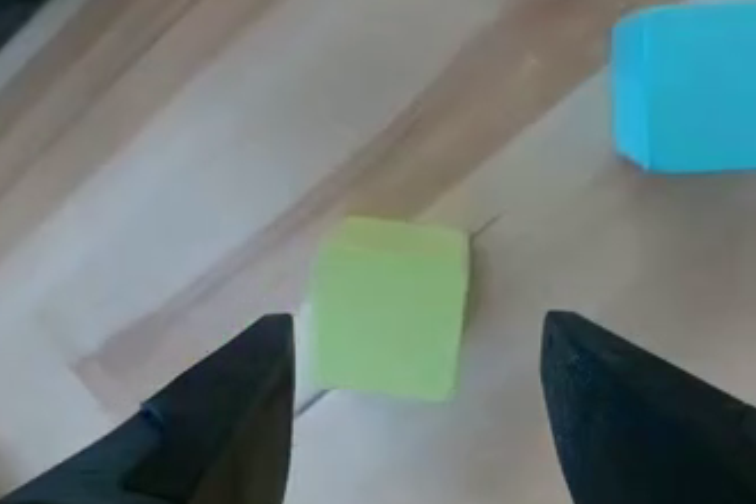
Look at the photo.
Input: how do i move the hand so it points straight at the teal block @ (718, 69), left/right and up/down
Measure in cm. Format: JSON Use signs: + is left and up.
Output: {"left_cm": -5.2, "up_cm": 3.6}
Input: What is the projected distance from the fingertips to the teal block @ (718, 69) along the approach direction? Measure in cm. Format: JSON
Output: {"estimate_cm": 3.3}
Input: Tell me how much farther the gripper must advance to line up with the yellow-green block @ (388, 282). Measure in cm. Format: JSON
Output: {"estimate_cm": 3.5}
Input: What lateral correction lines the TCP up with the yellow-green block @ (388, 282)? Measure in cm. Format: JSON Count left as positive.
Output: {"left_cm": 0.5}
